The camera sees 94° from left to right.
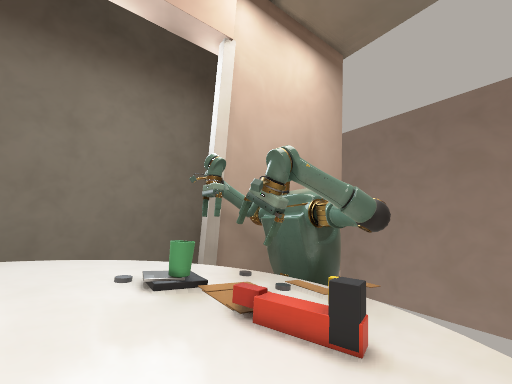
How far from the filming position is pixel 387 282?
3312 millimetres

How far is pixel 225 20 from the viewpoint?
151.6cm

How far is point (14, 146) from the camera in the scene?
4.316 ft

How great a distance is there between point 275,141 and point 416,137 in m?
2.61

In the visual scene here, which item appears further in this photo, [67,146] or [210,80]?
[210,80]

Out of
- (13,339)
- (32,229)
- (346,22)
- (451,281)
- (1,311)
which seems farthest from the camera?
(451,281)

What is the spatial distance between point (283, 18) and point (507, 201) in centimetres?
286.3

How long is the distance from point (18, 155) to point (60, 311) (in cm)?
139.6

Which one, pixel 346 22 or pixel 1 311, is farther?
pixel 346 22

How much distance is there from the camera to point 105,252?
1.51 metres

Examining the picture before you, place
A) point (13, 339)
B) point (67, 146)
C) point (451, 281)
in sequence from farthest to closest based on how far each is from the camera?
point (451, 281) → point (67, 146) → point (13, 339)

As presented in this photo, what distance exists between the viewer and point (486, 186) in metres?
2.61

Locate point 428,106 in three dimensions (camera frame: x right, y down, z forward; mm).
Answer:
(2318, -1149, 3199)

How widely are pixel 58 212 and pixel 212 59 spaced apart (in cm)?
164.4

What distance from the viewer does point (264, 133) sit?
166.9cm

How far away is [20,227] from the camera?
1.30 m

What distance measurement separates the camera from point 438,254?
2.88m

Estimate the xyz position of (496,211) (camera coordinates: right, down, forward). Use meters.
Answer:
(2.547, 0.207, 2.521)

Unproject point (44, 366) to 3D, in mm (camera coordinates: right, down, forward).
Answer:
(-232, 192, 261)

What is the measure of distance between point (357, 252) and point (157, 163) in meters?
3.27

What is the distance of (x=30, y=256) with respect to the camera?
1.31 metres

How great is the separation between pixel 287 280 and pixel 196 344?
509 millimetres

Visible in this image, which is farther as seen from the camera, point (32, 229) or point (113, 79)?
point (113, 79)
